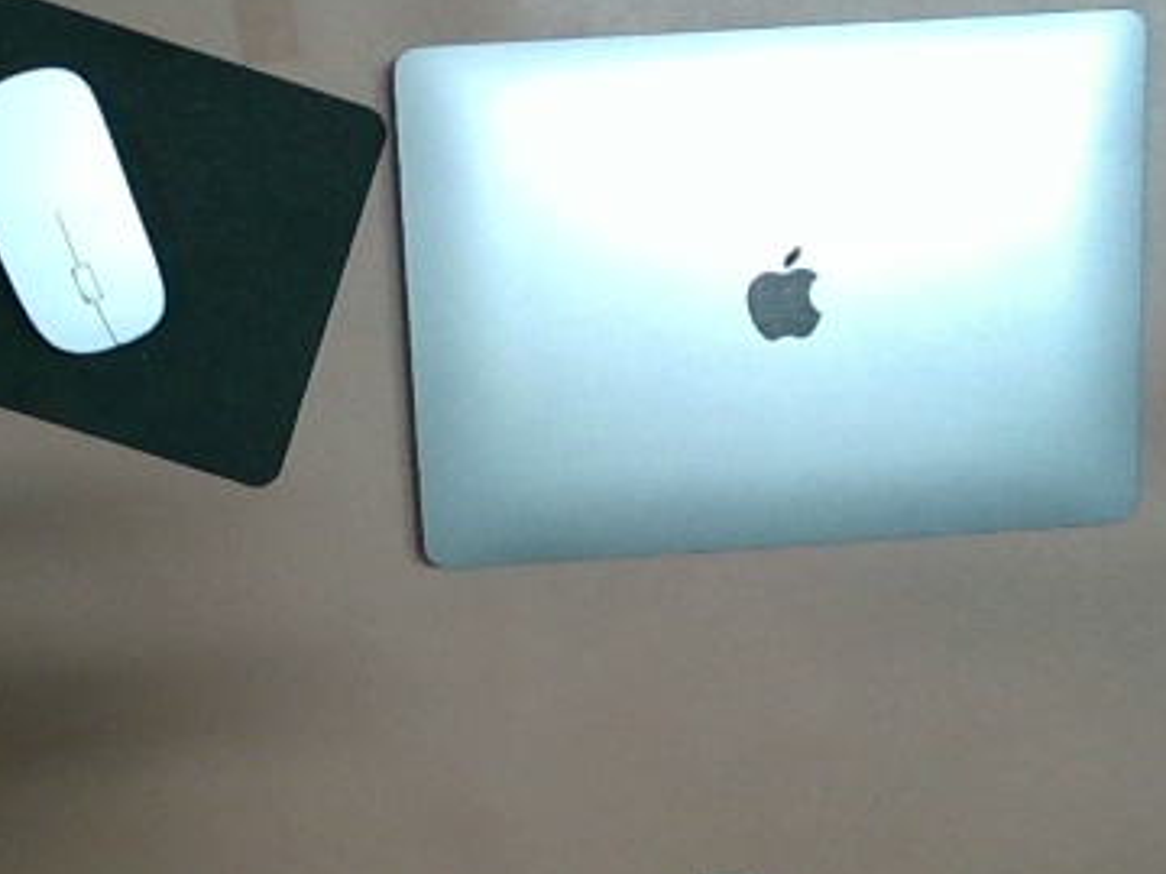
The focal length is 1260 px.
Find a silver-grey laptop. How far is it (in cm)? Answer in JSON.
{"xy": [759, 286], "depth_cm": 51.1}
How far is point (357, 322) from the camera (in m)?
0.516
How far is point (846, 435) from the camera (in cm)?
52.2
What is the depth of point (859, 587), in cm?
53.7
